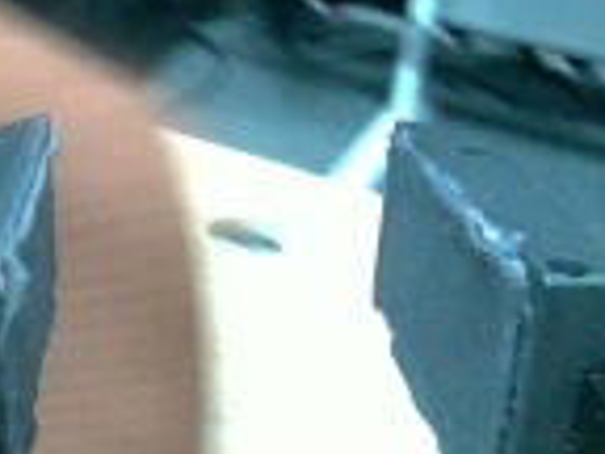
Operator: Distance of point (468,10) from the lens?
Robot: 5.9 ft
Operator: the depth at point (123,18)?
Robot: 6.1 ft
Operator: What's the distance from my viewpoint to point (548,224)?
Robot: 0.3 ft
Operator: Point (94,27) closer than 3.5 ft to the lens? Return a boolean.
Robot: false
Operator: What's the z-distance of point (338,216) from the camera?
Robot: 2.0 ft
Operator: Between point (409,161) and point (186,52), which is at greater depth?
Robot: point (186,52)
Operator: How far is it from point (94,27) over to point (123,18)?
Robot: 0.3 ft
